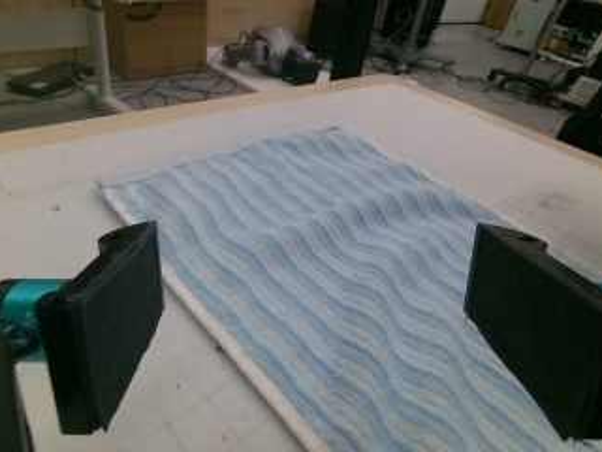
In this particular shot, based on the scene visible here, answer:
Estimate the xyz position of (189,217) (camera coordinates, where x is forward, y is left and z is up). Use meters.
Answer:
(0.277, 0.078, 0.006)

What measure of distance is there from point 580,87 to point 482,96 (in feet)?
2.007

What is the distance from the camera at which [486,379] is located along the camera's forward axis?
0.704 feet

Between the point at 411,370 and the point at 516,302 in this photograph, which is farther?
the point at 411,370

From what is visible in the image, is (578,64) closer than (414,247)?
No

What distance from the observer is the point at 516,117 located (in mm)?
2596

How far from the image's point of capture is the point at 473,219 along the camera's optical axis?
0.346 metres

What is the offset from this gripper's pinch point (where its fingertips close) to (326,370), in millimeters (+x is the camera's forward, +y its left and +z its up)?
(88, -9, -64)

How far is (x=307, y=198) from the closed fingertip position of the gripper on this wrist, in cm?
21.4

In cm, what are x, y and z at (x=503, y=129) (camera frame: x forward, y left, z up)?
(54.7, -26.2, 12.6)

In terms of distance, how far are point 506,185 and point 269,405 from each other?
0.336 m

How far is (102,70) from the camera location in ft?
5.454

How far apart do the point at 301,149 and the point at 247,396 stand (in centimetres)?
25.7

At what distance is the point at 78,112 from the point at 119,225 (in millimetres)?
1793

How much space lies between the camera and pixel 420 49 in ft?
11.072

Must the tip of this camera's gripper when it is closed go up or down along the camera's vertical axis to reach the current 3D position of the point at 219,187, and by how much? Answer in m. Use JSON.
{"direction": "up", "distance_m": 0.036}

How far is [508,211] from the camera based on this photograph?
0.367m

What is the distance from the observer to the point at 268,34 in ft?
7.781

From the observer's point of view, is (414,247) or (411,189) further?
(411,189)

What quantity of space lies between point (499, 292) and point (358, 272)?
0.173m

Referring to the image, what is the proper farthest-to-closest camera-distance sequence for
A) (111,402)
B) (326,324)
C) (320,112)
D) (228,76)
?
(228,76), (320,112), (326,324), (111,402)

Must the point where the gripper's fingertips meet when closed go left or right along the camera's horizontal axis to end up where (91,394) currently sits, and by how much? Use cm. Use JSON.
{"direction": "left", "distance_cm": 3.7}

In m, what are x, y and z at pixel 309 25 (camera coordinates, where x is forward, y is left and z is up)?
(2.989, -0.058, 1.474)

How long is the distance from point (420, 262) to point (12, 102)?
2045 millimetres

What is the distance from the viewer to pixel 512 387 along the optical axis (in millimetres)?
214

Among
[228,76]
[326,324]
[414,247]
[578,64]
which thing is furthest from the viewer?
[578,64]

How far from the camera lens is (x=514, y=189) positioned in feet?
1.333
